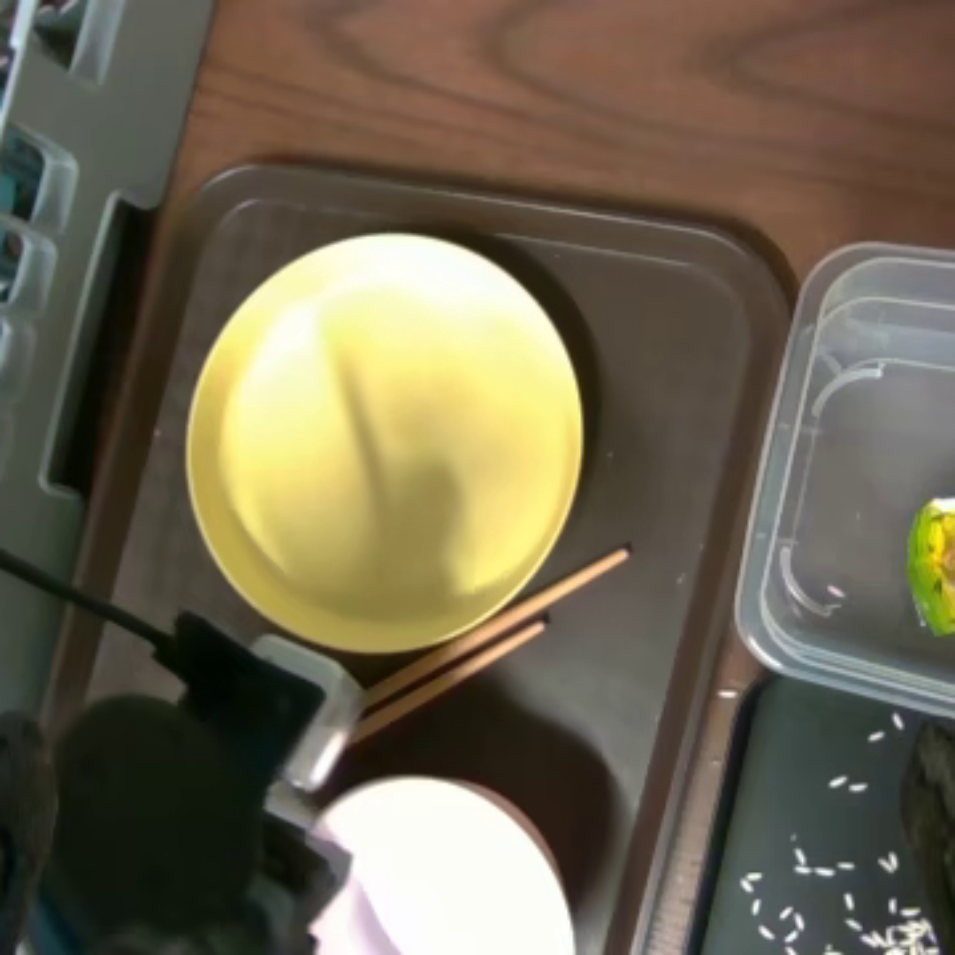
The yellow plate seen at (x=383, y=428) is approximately 19 cm in width.
